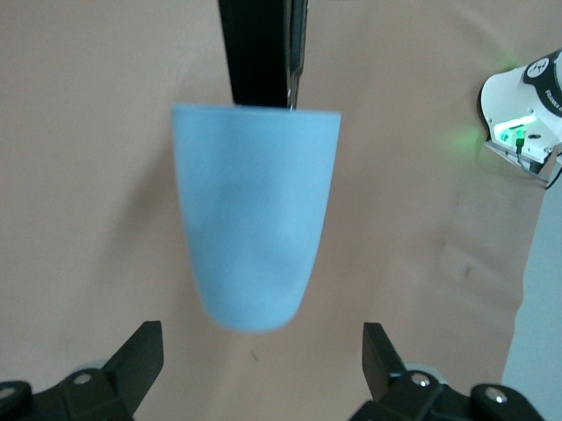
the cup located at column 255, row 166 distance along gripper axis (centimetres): 2.2
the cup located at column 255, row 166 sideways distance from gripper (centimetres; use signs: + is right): -0.5
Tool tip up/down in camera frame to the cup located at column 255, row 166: up
